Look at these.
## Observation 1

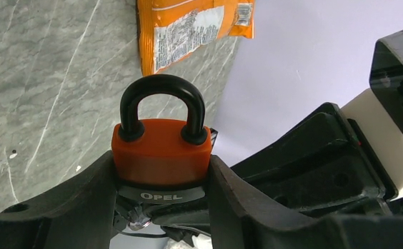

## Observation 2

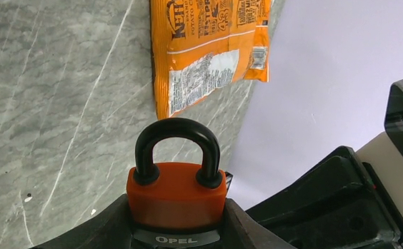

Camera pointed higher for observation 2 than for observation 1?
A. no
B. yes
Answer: B.
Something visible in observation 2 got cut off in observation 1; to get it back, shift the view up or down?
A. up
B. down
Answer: A.
